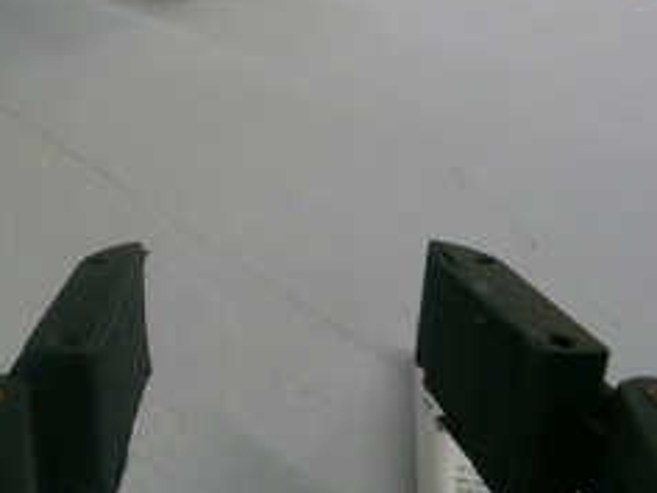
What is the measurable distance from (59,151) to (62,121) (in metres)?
0.020

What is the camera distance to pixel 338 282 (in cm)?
18.6

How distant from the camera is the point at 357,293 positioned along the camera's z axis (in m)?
0.183

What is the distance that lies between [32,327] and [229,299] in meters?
0.057

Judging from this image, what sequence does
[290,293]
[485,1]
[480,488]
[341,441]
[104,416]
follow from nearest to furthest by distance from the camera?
[104,416]
[480,488]
[341,441]
[290,293]
[485,1]

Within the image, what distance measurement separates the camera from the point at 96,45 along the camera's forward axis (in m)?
0.266

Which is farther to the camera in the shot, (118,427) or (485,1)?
(485,1)

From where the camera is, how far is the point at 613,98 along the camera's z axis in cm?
27.8

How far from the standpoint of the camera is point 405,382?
0.164 m

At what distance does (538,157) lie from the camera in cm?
24.2

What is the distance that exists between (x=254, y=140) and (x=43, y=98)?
0.090 meters

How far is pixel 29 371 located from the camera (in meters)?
0.066

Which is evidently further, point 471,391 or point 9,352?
point 9,352

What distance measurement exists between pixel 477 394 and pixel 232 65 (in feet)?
0.705

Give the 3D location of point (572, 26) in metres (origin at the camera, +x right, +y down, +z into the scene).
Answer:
(0.117, -0.108, 0.321)

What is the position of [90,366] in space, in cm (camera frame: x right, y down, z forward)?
(-2.8, 1.4, 6.7)

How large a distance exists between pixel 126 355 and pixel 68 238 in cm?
11.5

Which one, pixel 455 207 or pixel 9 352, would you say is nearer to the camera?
pixel 9 352

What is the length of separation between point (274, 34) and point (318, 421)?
199 mm

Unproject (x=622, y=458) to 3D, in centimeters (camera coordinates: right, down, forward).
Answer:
(3.0, 2.2, 6.8)

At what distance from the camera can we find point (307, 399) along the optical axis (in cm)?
15.6

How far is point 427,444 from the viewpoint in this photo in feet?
0.443

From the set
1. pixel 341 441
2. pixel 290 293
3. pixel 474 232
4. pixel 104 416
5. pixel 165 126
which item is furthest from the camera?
pixel 165 126
